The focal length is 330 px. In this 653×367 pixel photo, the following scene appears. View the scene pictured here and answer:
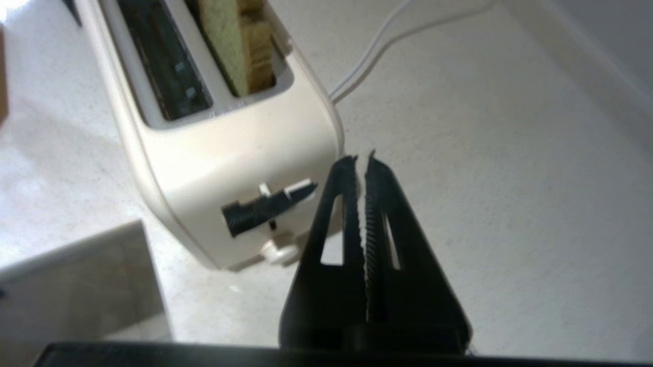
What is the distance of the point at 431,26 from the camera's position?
51.0cm

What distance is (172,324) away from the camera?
270mm

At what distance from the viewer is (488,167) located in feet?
1.33

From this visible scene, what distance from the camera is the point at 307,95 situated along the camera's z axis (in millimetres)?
209

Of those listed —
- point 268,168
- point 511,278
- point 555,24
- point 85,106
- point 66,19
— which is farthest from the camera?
point 555,24

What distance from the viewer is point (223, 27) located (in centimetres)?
20.0

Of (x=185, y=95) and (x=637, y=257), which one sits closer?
(x=185, y=95)

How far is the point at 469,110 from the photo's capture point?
44.3 cm

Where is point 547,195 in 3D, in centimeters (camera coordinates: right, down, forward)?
(26.8, 1.4, 39.7)

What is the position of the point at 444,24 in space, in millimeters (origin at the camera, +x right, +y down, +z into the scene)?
(184, -250, 514)

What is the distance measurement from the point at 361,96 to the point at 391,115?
4.6 centimetres

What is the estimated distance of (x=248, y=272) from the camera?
28.7cm

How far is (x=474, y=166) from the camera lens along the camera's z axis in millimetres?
404

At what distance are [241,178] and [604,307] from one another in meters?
0.40

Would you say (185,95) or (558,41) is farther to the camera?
(558,41)

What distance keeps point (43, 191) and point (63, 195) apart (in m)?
0.02

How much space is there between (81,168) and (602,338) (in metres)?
0.57

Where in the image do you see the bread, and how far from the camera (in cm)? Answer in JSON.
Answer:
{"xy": [229, 45], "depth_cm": 20.1}
